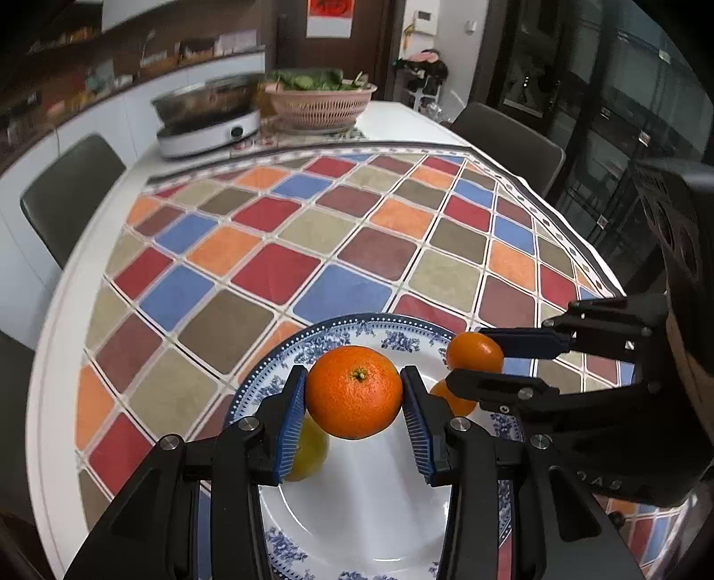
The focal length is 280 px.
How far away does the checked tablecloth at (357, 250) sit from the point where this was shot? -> 28.0 centimetres
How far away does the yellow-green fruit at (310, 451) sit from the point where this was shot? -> 13.1 centimetres
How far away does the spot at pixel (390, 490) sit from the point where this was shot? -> 14.6 centimetres
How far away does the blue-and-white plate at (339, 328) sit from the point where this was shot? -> 20.7 centimetres
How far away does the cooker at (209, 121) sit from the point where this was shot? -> 40.2 centimetres
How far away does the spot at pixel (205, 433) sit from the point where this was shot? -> 16.0 centimetres
